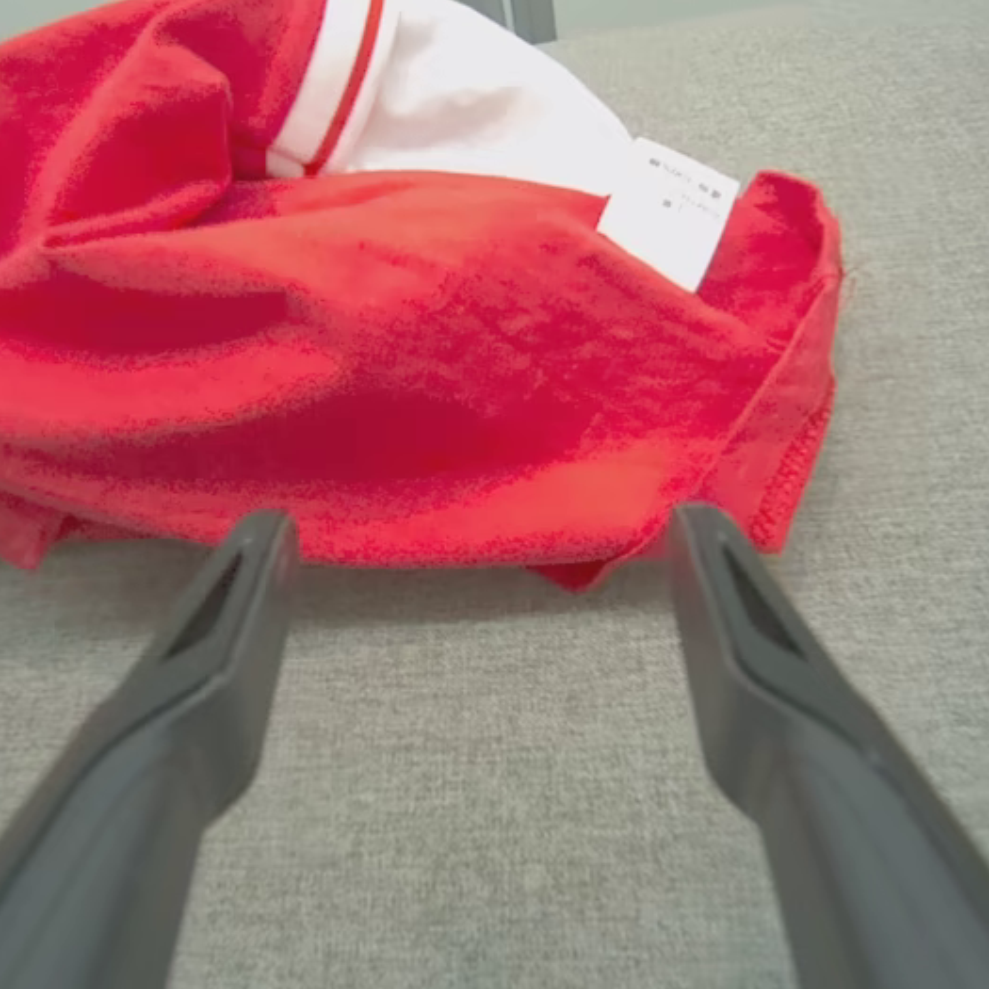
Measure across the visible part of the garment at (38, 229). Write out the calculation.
Actual span ≈ 11.8 cm
Endpoints: (26, 562), (46, 27)
Span in pixels = √((46 - 26)² + (562 - 27)²) = 535 px
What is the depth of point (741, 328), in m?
0.19
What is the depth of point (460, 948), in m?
0.16
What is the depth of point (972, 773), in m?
0.16
